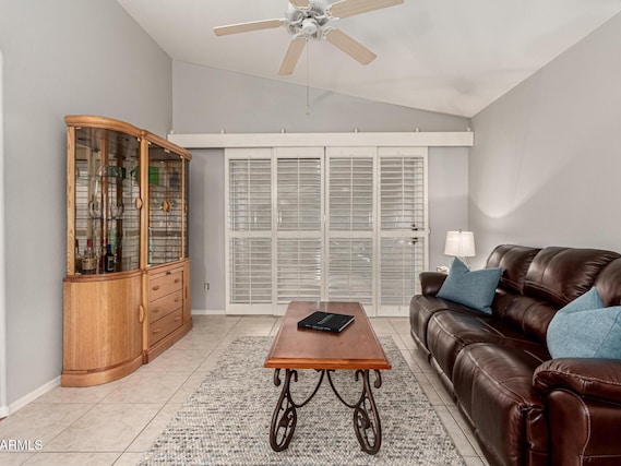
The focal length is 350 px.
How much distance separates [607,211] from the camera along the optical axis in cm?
233

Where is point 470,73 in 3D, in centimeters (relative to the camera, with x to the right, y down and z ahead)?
(160, -159, 344)

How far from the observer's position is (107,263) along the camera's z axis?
2.85 meters

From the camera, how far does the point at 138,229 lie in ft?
10.2

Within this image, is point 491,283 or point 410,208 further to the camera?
point 410,208

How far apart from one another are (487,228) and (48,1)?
15.2ft

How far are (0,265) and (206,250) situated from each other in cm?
255

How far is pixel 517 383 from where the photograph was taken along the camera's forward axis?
5.00 feet

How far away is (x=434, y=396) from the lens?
2463 millimetres

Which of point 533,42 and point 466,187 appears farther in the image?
point 466,187

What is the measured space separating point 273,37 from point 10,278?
3.09 meters

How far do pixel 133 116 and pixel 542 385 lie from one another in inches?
165

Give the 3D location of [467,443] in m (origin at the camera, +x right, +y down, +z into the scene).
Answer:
(0.88, 1.18, 1.94)

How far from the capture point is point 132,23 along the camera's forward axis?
12.1ft

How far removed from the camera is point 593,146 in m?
2.46

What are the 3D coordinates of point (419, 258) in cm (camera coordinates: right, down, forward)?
(146, 33, 461)

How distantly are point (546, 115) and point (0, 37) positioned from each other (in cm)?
409

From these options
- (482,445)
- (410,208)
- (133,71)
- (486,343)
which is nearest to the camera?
(482,445)

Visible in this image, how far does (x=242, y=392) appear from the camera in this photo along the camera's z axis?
2.53 m

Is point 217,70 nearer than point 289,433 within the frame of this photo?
No

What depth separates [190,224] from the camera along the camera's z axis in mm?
4749

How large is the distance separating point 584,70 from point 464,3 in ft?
3.31

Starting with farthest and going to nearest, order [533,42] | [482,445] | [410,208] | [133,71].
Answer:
[410,208] > [133,71] > [533,42] > [482,445]
